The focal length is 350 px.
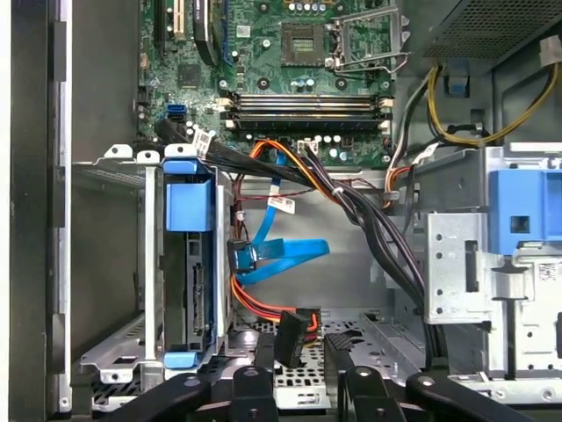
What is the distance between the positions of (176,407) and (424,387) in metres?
0.075

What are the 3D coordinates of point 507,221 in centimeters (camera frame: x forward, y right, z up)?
(18.3, 12.1, -0.3)

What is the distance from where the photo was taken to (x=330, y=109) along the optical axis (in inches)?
12.78

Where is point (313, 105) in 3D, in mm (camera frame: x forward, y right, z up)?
(326, 32, 102)

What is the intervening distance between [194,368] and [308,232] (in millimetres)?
190

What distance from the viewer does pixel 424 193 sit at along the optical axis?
270mm

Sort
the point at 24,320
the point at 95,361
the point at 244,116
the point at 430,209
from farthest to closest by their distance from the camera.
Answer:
the point at 244,116 > the point at 430,209 > the point at 95,361 > the point at 24,320

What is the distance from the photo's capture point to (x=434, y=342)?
209mm

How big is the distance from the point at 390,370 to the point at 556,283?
0.357 ft

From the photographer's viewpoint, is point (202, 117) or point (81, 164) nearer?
point (81, 164)

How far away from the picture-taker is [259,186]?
0.347 metres

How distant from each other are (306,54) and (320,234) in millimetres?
175

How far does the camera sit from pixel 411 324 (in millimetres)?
300

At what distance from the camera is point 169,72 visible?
33.2cm

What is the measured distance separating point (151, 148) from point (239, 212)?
0.091m

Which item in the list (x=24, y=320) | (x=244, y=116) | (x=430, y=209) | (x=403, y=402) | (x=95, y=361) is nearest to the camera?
(x=403, y=402)

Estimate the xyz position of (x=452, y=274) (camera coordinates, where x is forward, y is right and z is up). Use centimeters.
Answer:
(19.0, 9.5, -3.3)

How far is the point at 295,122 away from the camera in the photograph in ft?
1.011

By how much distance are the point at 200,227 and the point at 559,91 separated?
290 mm

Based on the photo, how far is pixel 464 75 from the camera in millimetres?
347

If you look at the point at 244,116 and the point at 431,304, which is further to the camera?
the point at 244,116

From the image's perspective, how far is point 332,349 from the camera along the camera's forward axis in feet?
0.464

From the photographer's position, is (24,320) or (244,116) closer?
(24,320)
